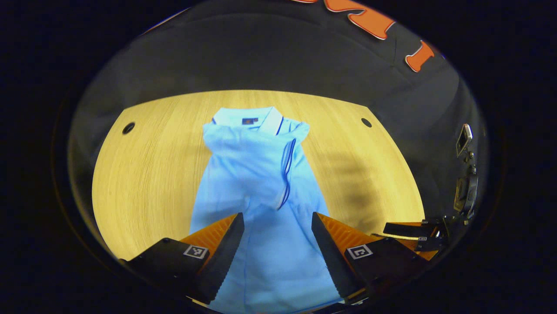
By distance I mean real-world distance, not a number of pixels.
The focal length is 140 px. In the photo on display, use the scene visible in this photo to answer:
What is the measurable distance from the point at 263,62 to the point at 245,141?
0.269 meters

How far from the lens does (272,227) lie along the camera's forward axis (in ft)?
0.668

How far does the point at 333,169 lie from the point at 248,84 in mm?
380

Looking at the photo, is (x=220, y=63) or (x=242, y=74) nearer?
(x=220, y=63)

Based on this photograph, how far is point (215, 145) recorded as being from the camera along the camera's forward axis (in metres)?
0.268

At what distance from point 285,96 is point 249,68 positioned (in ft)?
0.561

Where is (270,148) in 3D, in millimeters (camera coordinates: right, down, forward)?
(-15, -27, 286)

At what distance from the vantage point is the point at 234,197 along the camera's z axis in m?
0.220

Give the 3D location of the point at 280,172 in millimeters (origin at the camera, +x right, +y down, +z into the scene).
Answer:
(4, 26, 265)

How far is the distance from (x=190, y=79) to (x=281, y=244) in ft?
1.657

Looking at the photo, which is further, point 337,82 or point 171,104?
point 337,82

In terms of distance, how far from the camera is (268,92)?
1.403 feet

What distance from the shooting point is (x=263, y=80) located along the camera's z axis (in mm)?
370

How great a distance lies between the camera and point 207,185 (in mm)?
224

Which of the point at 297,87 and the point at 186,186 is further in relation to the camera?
the point at 297,87

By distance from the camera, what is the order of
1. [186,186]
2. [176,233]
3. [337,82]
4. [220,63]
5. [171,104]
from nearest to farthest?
[176,233] < [186,186] < [220,63] < [171,104] < [337,82]

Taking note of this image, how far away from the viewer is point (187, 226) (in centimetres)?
17.6

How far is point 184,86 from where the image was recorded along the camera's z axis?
29.9 cm

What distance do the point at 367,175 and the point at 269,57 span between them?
17.81 inches

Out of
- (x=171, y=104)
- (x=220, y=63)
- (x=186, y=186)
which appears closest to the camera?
(x=186, y=186)

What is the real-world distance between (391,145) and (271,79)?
0.545 metres

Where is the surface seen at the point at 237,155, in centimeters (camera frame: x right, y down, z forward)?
(-8.0, -1.1, 26.5)

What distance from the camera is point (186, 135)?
0.281 metres
